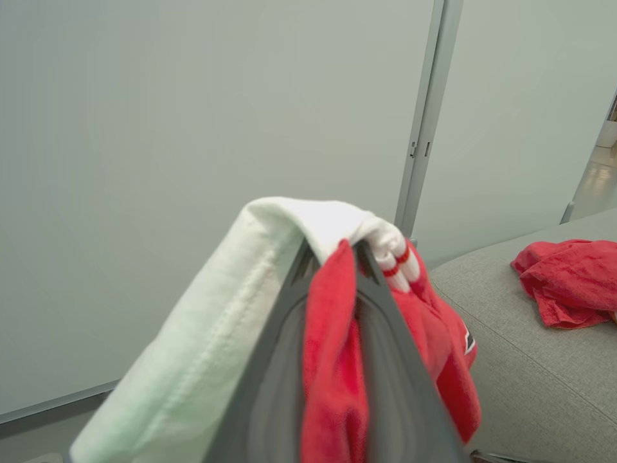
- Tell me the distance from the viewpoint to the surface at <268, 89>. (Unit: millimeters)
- Approx. 499 millimeters.
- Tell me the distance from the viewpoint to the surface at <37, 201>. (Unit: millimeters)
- Approx. 424 millimeters.
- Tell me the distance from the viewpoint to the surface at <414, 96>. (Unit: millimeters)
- Approx. 651 millimeters.
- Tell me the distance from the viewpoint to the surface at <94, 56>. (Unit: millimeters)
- Approx. 383 millimeters.
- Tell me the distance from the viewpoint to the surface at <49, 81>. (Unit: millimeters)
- Approx. 374 millimeters.
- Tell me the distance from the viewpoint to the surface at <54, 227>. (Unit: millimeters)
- Approx. 447 millimeters.
